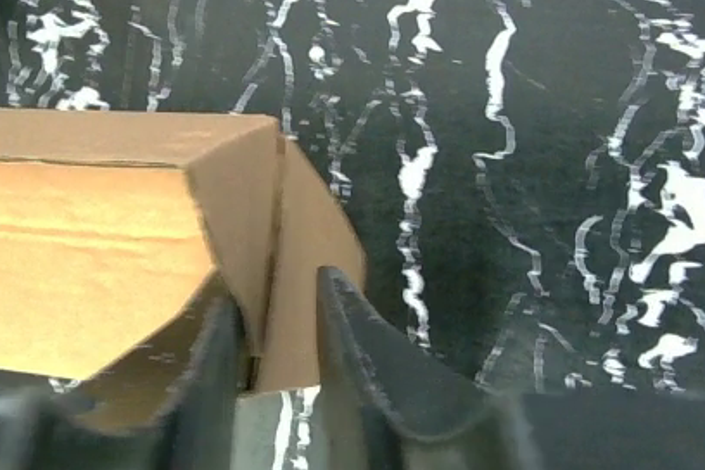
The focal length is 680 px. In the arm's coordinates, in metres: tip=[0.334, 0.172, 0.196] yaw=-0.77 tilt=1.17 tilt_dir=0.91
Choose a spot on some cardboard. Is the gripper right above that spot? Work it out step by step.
Cardboard: pixel (45, 242)
Spot straight below the gripper: (372, 340)
Gap right in the image ≈ -0.059 m
Gap up in the image ≈ 0.012 m
Image right, in the arm's axes = (cos(yaw), sin(yaw)) = (cos(-0.77), sin(-0.77)) = (0.718, -0.696)
Image up, in the arm's axes = (-sin(yaw), cos(yaw)) = (0.696, 0.718)
Move = gap right × image right + gap up × image up = -0.059 × (0.718, -0.696) + 0.012 × (0.696, 0.718) = (-0.034, 0.050) m
Target = tip + move = (0.334, 0.172) + (-0.034, 0.050) = (0.300, 0.222) m
Length of the move = √((-0.034)² + 0.050²) = 0.060 m
Lined up (within 0.02 m)? 0.060 ≥ 0.02, so no
